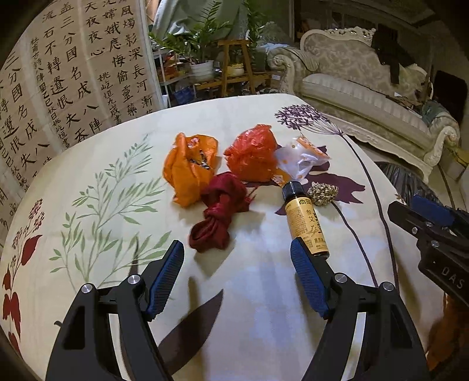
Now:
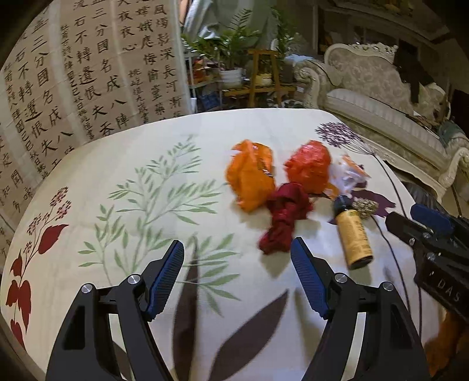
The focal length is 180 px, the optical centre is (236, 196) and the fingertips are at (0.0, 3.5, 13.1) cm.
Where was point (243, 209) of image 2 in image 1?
[181, 206]
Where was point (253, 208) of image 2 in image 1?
[189, 204]
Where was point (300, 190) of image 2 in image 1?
[234, 181]
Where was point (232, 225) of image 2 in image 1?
[171, 223]
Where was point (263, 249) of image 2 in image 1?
[193, 247]
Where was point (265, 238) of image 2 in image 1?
[190, 236]
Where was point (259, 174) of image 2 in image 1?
[190, 168]
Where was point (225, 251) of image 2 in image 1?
[162, 250]
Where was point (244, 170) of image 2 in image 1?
[175, 165]
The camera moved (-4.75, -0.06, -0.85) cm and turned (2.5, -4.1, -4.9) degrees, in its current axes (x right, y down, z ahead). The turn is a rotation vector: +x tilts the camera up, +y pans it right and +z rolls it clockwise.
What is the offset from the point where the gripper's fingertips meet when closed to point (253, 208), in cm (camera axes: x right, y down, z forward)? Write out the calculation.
Match in image 1: (189, 204)
Lens distortion: small
With the camera's turn undone = (189, 204) rotated by (-2.5, 4.1, 4.9) degrees = (202, 208)
Disparity in x = 202 − 253 = -51 px
Pixels from centre = 202 − 236 = -34 px
Depth = (focal length × move right − pixels from centre × move ahead) ÷ disparity = (180 × (-4.75) − (-34) × (-0.85)) ÷ (-51) = (-855 − 28.9) ÷ (-51) = -883.9 ÷ (-51) = 17.3 cm
Right of the camera = (x − centre x) × depth ÷ focal length = (253 − 236) × 17.3 ÷ 180 = 1.6 cm
Down from the camera = (y − centre y) × depth ÷ focal length = (208 − 196) × 17.3 ÷ 180 = 1.2 cm
From the fingertips = (right, down, depth) − fingertips = (1.6, 1.2, 17.3) − (0.0, 3.5, 13.1) = (1.6, -2.3, 4.2) cm
Between the fingers? no
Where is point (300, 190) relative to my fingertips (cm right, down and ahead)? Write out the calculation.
Match in image 1: (234, 181)
Lens distortion: small
With the camera's turn undone = (234, 181) rotated by (-2.5, 4.1, 4.9) degrees = (248, 189)
Disparity in x = 248 − 300 = -52 px
Pixels from centre = 248 − 236 = 12 px
Depth = (focal length × move right − pixels from centre × move ahead) ÷ disparity = (180 × (-4.75) − 12 × (-0.85)) ÷ (-52) = (-855 − (-10.2)) ÷ (-52) = -844.8 ÷ (-52) = 16.2 cm
Right of the camera ≈ 6.0 cm
Down from the camera ≈ -0.6 cm
From the fingertips = (right, down, depth) − fingertips = (6.0, -0.6, 16.2) − (0.0, 3.5, 13.1) = (6.0, -4.1, 3.1) cm
Between the fingers? no
